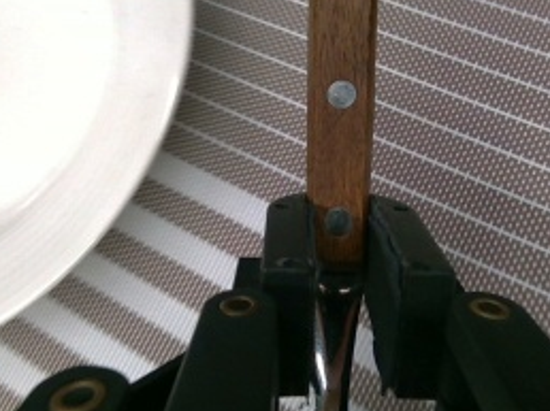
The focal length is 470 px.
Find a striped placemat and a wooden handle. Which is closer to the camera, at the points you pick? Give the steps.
Striped placemat: pixel (542, 33), depth ≈ 16.6 cm
Wooden handle: pixel (357, 35), depth ≈ 8.1 cm
Comparison: 8.1 < 16.6
Closer to the camera: wooden handle
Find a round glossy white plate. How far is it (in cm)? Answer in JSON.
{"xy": [13, 43], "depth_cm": 19.5}
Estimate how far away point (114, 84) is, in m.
0.158
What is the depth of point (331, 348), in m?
0.087
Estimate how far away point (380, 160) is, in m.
0.164
